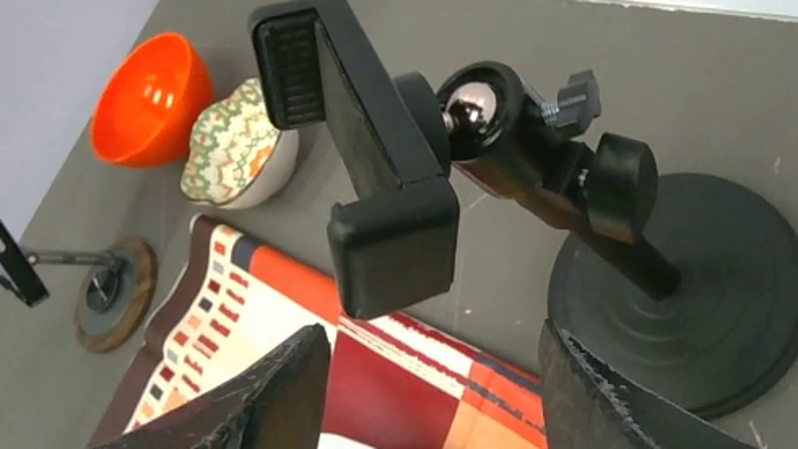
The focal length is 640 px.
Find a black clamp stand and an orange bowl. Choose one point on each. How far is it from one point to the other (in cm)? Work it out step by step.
Black clamp stand: at (704, 319), depth ≈ 26.0 cm
Orange bowl: at (151, 101), depth ≈ 51.4 cm
Gap in the image plane ≈ 37.7 cm
Depth gap = 51.4 - 26.0 = 25.4 cm
Straight-line distance = √(gap in the image plane² + depth gap²) = √(37.7² + 25.4²) = 45.5 cm
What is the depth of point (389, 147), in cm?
12.4
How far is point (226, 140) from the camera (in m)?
0.46
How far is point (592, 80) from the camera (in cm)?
15.2
